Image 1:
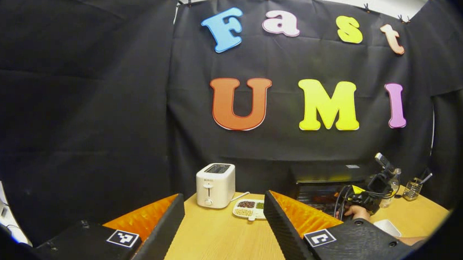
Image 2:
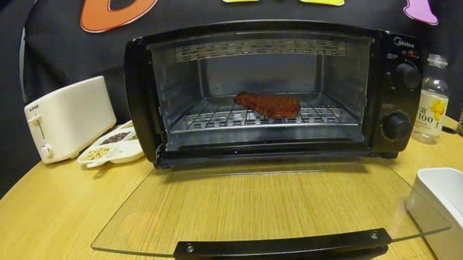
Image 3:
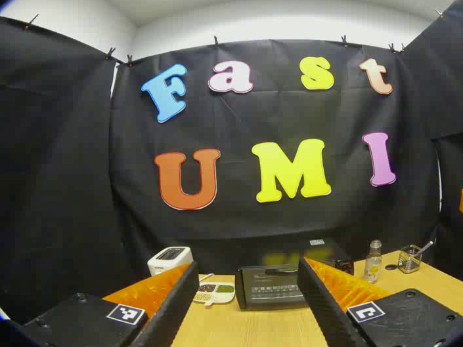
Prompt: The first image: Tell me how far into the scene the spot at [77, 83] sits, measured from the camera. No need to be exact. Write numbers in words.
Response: eighteen inches

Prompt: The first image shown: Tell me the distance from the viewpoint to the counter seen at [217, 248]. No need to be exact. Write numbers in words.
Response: fifteen inches

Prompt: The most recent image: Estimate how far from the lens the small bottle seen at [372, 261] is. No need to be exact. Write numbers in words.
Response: twenty inches

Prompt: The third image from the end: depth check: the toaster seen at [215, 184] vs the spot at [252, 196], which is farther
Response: the spot at [252, 196]

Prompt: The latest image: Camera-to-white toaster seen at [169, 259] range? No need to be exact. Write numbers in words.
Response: twenty-five inches

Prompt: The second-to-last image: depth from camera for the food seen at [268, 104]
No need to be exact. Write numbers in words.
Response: twelve inches

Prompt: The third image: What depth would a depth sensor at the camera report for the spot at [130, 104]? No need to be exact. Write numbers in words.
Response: thirty-eight inches

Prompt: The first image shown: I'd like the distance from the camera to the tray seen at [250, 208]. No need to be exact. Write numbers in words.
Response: twenty-three inches

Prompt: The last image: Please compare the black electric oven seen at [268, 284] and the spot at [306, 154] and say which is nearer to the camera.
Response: the black electric oven seen at [268, 284]

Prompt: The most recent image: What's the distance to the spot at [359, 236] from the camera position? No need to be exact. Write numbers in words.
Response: thirty-one inches

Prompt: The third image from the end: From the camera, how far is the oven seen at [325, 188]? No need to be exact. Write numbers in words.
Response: seventeen inches

